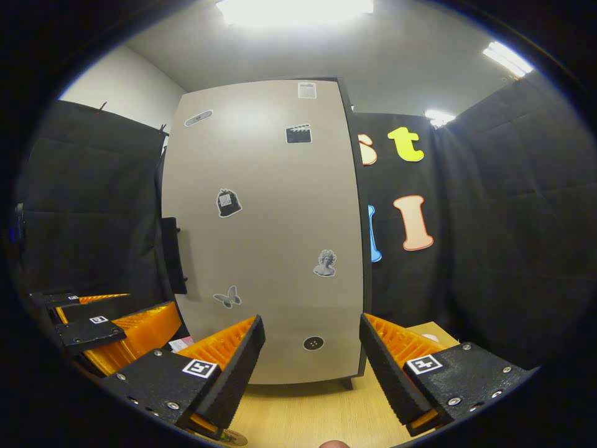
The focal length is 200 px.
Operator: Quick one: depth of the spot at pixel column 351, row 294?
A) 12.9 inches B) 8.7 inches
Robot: A)
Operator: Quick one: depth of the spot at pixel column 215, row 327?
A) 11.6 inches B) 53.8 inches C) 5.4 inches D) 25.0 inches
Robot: A)
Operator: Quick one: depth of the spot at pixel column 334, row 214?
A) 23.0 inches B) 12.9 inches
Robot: B)
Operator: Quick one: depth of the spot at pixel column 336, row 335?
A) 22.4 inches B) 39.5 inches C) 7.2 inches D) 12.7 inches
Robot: D)
